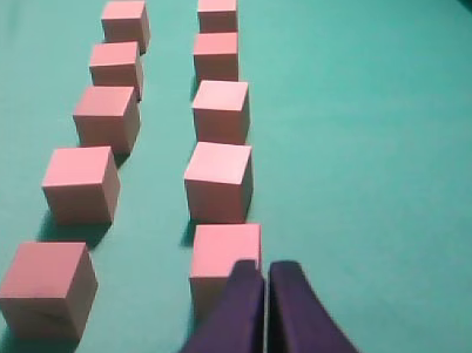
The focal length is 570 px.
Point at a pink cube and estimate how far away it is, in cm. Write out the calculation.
Location: (48, 287)
Opposite edges: (45, 337), (47, 243)
Span in the image = √((47 - 45)² + (337 - 243)²) = 94 px
True span ≈ 3.9 cm
Distance = focal length · true span / span in the image = 570 · 3.9 / 94 = 23.6 cm
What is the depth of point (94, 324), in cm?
25.1
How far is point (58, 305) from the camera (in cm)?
23.2
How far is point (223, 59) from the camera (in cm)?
39.2
